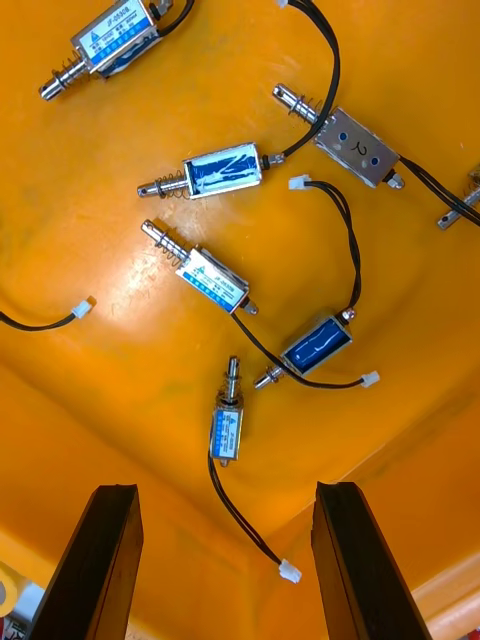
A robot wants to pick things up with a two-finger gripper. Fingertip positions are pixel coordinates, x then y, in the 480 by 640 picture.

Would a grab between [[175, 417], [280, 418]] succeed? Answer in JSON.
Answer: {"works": true}

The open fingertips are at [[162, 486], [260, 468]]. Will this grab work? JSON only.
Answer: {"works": false, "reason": "misses"}

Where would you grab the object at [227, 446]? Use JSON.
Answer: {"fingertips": [[192, 399], [266, 406]]}

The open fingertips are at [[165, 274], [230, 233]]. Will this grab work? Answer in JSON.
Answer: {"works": true}

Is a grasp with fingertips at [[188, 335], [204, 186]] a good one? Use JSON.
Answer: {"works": false, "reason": "blocked"}

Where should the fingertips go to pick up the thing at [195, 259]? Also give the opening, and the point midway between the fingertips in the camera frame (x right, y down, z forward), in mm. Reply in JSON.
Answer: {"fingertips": [[172, 291], [219, 227]], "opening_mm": 36, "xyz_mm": [-16, -22, 175]}

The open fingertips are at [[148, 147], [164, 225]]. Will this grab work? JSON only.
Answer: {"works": false, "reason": "blocked"}

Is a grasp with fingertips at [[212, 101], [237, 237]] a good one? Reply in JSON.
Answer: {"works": true}

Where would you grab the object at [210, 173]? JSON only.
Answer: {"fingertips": [[198, 127], [220, 221]]}

